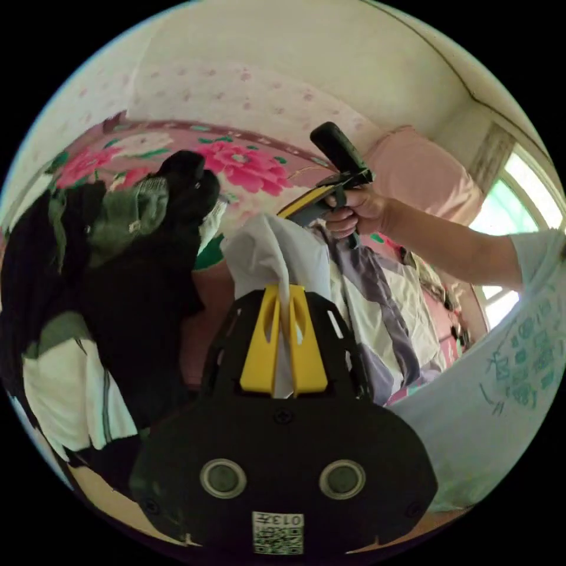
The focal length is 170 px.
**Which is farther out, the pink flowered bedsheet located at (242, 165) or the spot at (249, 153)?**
I think the spot at (249, 153).

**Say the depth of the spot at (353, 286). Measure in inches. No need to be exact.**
About 17in from the camera.

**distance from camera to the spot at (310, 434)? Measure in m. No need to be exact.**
I'd estimate 0.04m.

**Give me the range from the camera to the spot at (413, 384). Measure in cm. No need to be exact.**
38cm from the camera.

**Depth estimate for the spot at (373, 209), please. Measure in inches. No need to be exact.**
About 8in.

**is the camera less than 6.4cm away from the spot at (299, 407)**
yes

